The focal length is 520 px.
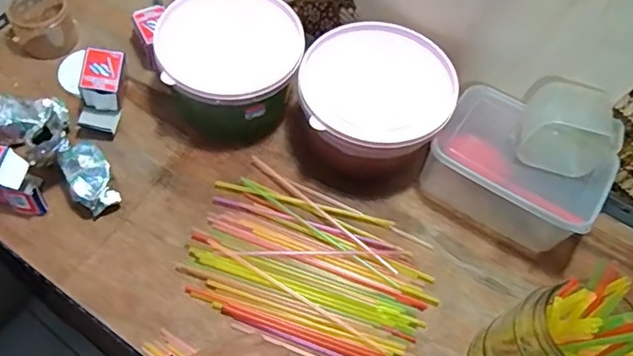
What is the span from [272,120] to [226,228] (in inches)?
7.33

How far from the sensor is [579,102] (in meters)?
0.616

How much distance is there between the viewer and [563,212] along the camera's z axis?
63.1 cm

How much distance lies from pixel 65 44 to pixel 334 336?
0.584 metres

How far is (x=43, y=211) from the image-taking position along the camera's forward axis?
0.629 meters

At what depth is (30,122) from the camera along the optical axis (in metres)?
0.663

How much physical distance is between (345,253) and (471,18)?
314 mm

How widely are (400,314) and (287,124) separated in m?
0.305

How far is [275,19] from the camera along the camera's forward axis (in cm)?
69.1

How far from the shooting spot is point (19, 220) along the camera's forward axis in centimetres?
61.5

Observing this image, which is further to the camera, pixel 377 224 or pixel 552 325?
pixel 377 224

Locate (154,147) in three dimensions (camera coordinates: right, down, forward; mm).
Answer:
(-225, -42, 707)

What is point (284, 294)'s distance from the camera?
593mm

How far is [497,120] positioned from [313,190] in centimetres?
24.0

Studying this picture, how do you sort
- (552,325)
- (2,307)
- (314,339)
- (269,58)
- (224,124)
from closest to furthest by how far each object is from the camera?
(552,325) → (314,339) → (269,58) → (224,124) → (2,307)

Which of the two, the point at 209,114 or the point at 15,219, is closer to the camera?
the point at 15,219

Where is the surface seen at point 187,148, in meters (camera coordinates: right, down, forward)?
(-0.181, -0.041, 0.718)

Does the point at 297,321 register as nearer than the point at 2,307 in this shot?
Yes

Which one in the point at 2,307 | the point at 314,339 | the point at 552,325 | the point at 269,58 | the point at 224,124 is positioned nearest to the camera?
the point at 552,325

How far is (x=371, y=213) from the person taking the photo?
26.78 inches

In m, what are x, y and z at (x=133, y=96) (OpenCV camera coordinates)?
(-0.269, -0.121, 0.752)

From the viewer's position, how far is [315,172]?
0.718 meters

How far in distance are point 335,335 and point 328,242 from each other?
0.376 feet
